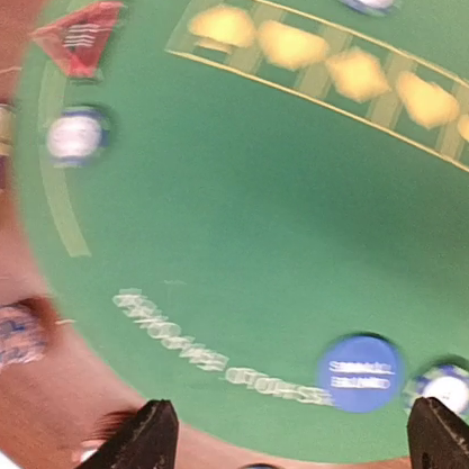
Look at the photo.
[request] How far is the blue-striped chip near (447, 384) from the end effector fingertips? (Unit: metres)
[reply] 0.149 m
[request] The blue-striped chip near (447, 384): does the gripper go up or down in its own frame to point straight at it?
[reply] Down
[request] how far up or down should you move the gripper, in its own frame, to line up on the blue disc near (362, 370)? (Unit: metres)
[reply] Down 0.076 m
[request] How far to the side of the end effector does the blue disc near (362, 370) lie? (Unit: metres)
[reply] Right 0.042 m
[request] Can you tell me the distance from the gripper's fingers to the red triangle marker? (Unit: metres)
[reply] 0.261 m
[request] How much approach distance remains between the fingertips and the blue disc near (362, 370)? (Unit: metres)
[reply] 0.092 m
